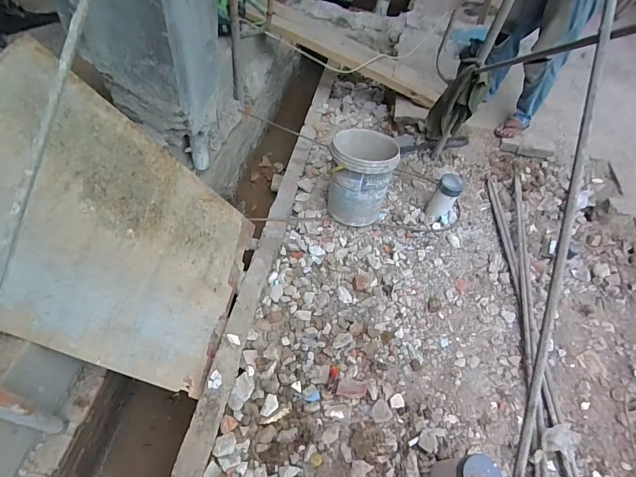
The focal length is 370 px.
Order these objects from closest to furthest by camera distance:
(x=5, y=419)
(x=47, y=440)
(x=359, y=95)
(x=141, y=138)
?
(x=5, y=419) → (x=47, y=440) → (x=141, y=138) → (x=359, y=95)

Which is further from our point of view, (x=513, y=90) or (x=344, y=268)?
(x=513, y=90)

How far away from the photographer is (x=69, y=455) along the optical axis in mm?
1201

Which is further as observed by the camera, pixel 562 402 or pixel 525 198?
pixel 525 198

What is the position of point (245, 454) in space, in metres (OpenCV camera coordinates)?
(-0.242, 0.719, 1.226)

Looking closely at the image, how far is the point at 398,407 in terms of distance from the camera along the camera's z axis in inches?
53.10

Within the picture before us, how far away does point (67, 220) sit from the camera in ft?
3.673

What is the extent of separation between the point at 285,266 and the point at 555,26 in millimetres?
1650

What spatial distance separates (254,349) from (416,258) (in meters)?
0.851

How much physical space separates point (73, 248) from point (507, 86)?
7.117 feet

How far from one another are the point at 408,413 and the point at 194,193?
1.186 meters

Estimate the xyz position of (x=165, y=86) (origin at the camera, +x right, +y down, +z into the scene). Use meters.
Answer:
(-0.508, -0.505, 1.262)

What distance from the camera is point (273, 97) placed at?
261.5 cm

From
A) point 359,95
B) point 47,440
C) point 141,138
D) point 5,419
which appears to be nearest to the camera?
point 5,419

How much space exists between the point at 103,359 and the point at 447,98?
1.723 m

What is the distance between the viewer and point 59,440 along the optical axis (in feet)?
3.762

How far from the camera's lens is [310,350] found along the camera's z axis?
1.458 m

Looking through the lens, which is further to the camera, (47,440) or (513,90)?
(513,90)

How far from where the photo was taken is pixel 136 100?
4.436 ft

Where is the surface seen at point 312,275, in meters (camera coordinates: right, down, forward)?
(-0.024, 0.166, 1.660)

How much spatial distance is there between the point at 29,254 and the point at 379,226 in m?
1.373

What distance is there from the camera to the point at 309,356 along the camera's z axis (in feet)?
4.736

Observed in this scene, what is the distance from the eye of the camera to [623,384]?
1461 millimetres
